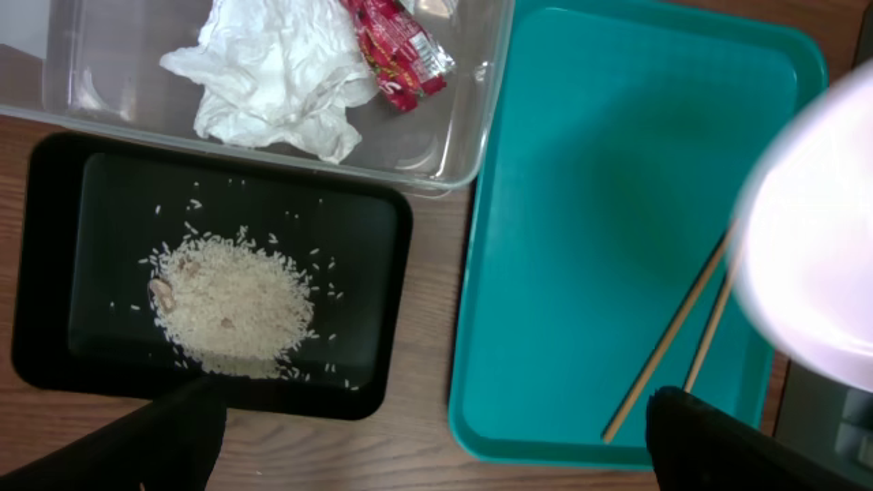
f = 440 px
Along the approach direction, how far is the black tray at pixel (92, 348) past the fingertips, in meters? 0.21 meters
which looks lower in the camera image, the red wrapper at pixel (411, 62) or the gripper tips The gripper tips
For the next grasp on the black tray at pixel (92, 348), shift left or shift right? Left
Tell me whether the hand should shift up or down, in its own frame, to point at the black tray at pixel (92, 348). Down
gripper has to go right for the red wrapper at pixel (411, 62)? No
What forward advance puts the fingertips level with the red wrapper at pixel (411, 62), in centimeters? 30 centimeters
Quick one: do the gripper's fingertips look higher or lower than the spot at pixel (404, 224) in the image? Lower
